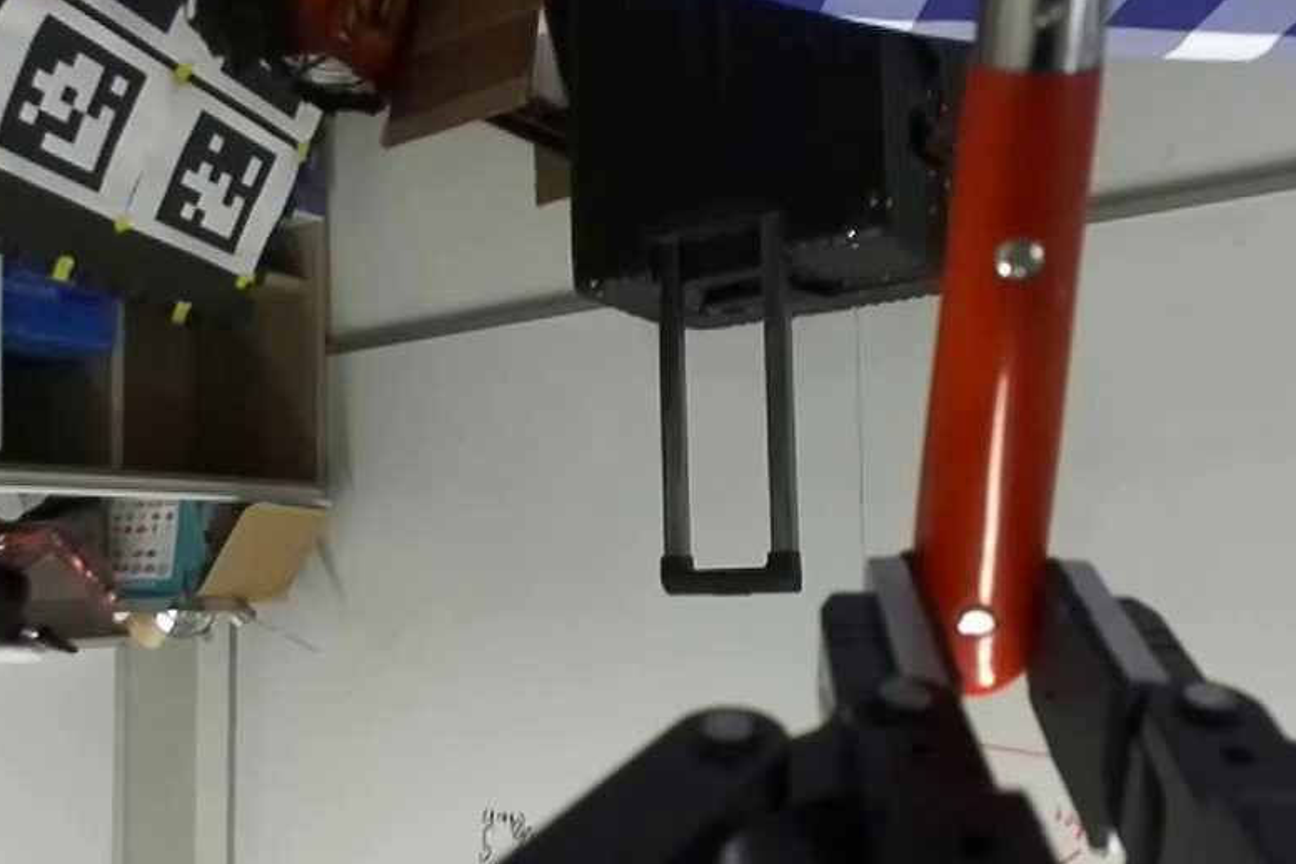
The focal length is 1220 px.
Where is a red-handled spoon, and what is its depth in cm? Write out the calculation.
Location: (1016, 322)
Endpoints: (943, 289), (1077, 303)
Size in the image = √((1077 - 943)² + (303 - 289)²) = 135 px
Physical size ≈ 1.6 cm
Distance = focal length × physical size / size in the image = 1220 × 1.6 / 135 = 14.5 cm
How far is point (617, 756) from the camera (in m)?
1.683
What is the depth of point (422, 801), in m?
1.866
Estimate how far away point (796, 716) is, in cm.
153.8
